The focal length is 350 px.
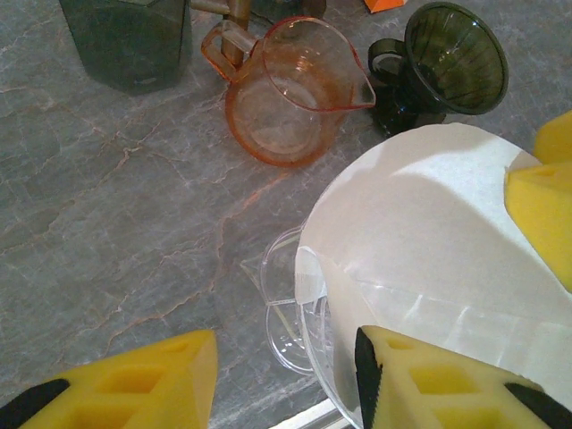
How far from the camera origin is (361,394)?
88mm

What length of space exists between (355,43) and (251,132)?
0.162 metres

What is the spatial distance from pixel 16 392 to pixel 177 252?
0.444ft

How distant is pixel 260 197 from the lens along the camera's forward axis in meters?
0.305

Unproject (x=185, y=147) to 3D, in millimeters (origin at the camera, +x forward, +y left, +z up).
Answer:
(295, 81, 57)

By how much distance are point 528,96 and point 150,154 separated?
1.490ft

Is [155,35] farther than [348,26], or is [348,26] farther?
[348,26]

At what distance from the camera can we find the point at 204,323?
27.1 cm

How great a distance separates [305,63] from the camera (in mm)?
321

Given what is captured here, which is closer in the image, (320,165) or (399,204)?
(399,204)

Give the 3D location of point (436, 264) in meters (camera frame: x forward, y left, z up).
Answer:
(0.150, -0.067, -0.021)

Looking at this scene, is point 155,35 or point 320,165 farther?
point 320,165

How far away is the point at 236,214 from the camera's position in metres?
0.296

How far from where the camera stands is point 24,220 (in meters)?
0.249

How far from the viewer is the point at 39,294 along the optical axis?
0.243m

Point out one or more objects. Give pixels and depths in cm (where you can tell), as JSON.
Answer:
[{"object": "smoky cup", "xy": [130, 40], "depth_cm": 23.3}, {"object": "clear dripper", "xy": [284, 308]}, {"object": "dark green dripper", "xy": [447, 63], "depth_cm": 33.9}, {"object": "orange glass pitcher", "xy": [290, 94]}]

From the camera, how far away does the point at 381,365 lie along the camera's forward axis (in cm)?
7.1

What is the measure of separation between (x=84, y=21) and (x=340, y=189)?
0.693ft
